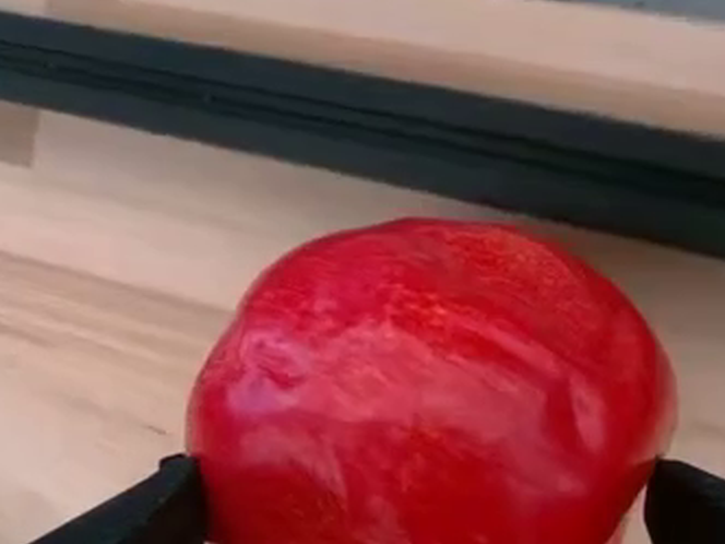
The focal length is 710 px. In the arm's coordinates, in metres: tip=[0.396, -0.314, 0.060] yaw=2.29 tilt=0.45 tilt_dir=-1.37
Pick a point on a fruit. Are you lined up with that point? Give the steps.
Fruit: pixel (431, 416)
Going straight down, the gripper lands at: (437, 486)
Offset right in the image ~ 0.005 m
Offset up in the image ~ 0.015 m
Image right, in the arm's axes = (cos(yaw), sin(yaw)) = (cos(2.29), sin(2.29)) = (-0.659, 0.752)
Image up, in the arm's axes = (-sin(yaw), cos(yaw)) = (-0.752, -0.659)
Move = offset right * image right + offset up * image up = 0.005 * (-0.659, 0.752) + 0.015 * (-0.752, -0.659) = (-0.015, -0.006) m
New position = tip + move = (0.396, -0.314) + (-0.015, -0.006) = (0.381, -0.320) m
Distance to move = sqrt((-0.015)**2 + (-0.006)**2) = 0.016 m
Lined up (within 0.02 m)? 0.016 < 0.02, so yes
